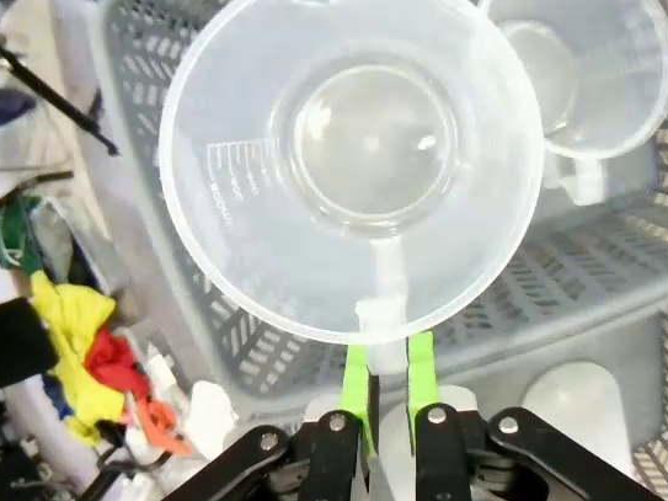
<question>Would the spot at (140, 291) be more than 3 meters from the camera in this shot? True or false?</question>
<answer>false</answer>
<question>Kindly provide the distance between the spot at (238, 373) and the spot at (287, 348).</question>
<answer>0.05 meters</answer>
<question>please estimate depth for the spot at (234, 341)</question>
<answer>0.23 meters</answer>
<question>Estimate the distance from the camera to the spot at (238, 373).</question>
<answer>0.22 meters</answer>
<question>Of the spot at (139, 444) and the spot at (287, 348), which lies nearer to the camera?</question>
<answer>the spot at (287, 348)</answer>
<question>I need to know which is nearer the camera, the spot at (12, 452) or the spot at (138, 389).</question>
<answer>the spot at (138, 389)</answer>
